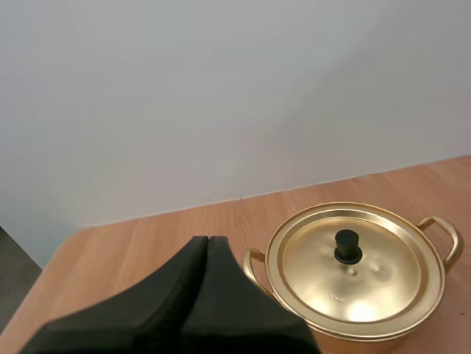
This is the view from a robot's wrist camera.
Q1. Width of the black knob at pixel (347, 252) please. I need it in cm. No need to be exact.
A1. Approximately 2 cm.

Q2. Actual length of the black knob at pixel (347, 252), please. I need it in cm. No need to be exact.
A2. Approximately 3 cm.

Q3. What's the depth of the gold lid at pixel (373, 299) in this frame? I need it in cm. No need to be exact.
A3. Approximately 25 cm.

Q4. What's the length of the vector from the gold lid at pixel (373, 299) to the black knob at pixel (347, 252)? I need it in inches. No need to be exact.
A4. Approximately 2 in.

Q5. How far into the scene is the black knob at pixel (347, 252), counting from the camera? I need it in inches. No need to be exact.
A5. Approximately 11 in.

